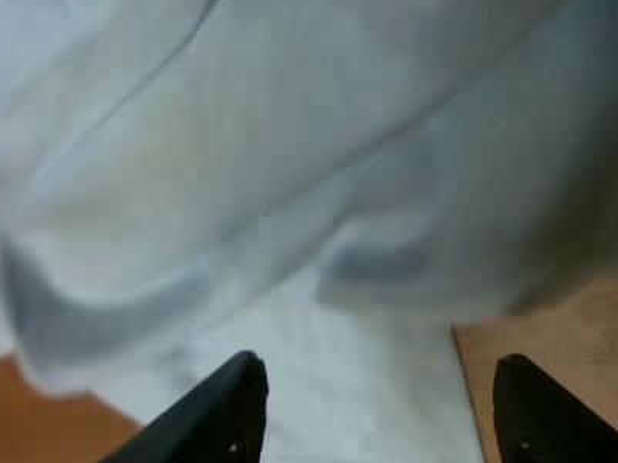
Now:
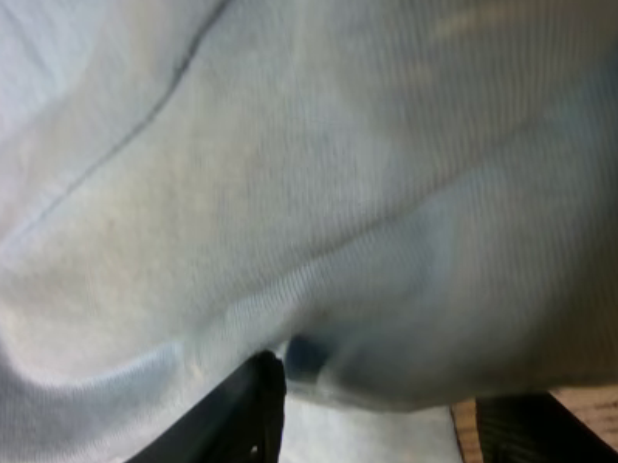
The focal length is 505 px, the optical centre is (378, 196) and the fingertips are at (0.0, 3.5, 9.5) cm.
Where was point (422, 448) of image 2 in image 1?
[423, 350]
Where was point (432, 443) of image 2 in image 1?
[433, 344]
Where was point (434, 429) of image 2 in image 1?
[434, 331]
